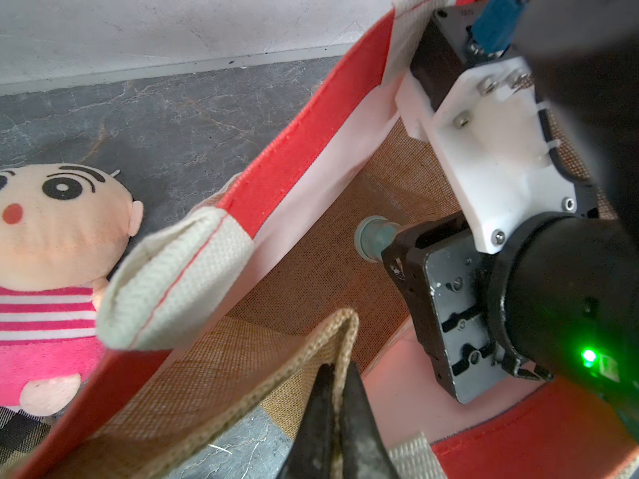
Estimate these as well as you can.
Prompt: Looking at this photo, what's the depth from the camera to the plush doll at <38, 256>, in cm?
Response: I'd estimate 21.0 centimeters.

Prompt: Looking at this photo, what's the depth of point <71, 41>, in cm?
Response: I'd estimate 30.5 centimeters.

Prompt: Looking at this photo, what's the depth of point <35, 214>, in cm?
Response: I'd estimate 21.0 centimeters.

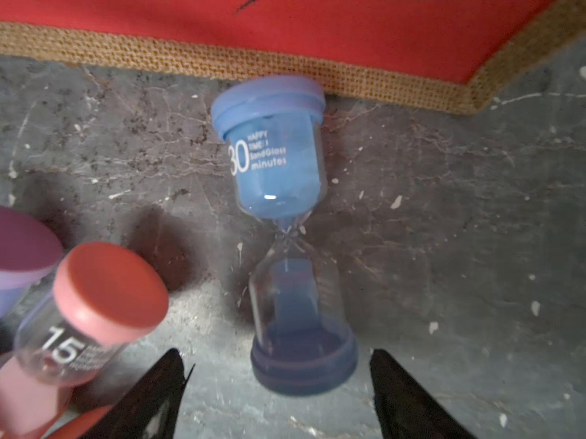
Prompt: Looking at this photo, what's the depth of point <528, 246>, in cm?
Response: I'd estimate 12.6 centimeters.

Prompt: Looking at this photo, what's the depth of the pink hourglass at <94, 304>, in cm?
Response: I'd estimate 8.1 centimeters.

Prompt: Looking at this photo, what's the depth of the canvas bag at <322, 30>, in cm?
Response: I'd estimate 10.1 centimeters.

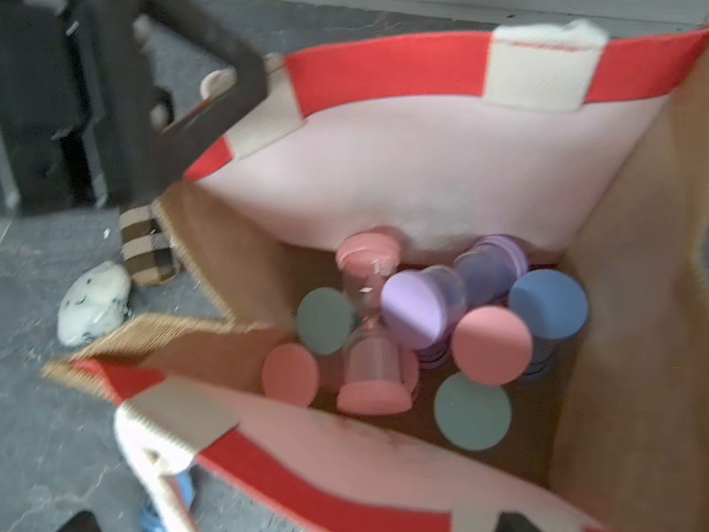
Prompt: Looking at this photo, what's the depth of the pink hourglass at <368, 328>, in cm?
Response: I'd estimate 27.9 centimeters.

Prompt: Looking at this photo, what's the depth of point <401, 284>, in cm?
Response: I'd estimate 26.9 centimeters.

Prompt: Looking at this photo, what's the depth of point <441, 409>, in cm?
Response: I'd estimate 28.1 centimeters.

